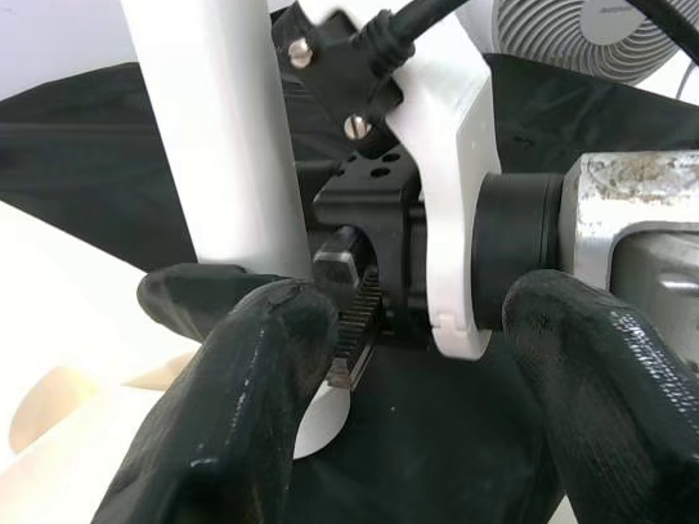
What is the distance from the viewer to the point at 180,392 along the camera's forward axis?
0.215ft

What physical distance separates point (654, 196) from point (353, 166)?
0.261 feet

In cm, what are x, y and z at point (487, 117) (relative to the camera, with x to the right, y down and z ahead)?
(3.6, -3.8, 13.6)

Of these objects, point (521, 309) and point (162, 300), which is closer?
point (521, 309)

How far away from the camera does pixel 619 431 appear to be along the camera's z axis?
6.1 centimetres

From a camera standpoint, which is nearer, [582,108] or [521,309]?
[521,309]

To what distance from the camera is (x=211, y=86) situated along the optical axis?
0.457 ft

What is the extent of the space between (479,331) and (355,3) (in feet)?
0.303

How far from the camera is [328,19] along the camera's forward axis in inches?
4.59

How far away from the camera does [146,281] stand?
172mm

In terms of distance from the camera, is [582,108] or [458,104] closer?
[458,104]

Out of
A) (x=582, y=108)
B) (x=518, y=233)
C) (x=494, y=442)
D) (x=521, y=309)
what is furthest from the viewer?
(x=582, y=108)

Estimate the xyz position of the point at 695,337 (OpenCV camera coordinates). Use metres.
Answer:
(0.074, 0.016, 0.108)

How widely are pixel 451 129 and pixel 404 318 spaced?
5.8 cm

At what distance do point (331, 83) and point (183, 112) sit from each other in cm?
4.8

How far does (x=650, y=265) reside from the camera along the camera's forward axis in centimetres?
11.0

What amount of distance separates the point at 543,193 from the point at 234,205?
0.086 m

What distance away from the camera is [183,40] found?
0.134 metres

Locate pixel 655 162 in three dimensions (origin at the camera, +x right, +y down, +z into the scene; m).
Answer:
(0.070, -0.023, 0.117)

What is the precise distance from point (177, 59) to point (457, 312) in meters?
0.099

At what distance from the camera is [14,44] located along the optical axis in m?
0.502

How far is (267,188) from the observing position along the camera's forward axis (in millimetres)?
154

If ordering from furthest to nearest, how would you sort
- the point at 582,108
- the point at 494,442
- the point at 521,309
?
the point at 582,108 → the point at 494,442 → the point at 521,309
